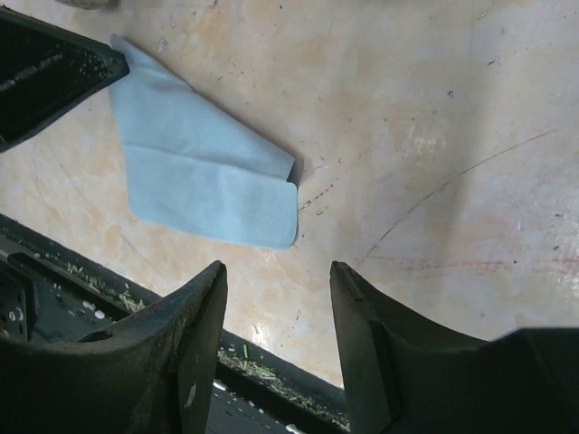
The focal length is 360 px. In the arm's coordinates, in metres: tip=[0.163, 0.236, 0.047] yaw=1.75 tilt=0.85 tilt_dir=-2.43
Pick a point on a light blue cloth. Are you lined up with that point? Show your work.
Light blue cloth: pixel (208, 178)
Where the gripper would land if lowered straight down: (319, 248)
Error right in the image ~ -0.072 m
Error up in the image ~ 0.033 m
Image right, in the arm's axes = (cos(yaw), sin(yaw)) = (cos(1.75), sin(1.75)) = (-0.178, 0.984)
Image up, in the arm's axes = (-sin(yaw), cos(yaw)) = (-0.984, -0.178)
Move = error right * image right + error up * image up = -0.072 * (-0.178, 0.984) + 0.033 * (-0.984, -0.178) = (-0.020, -0.077) m
Target = tip + move = (0.163, 0.236) + (-0.020, -0.077) = (0.143, 0.159) m
Length of the move = sqrt((-0.020)**2 + (-0.077)**2) = 0.080 m
Lined up (within 0.02 m)? 0.080 >= 0.02, so no
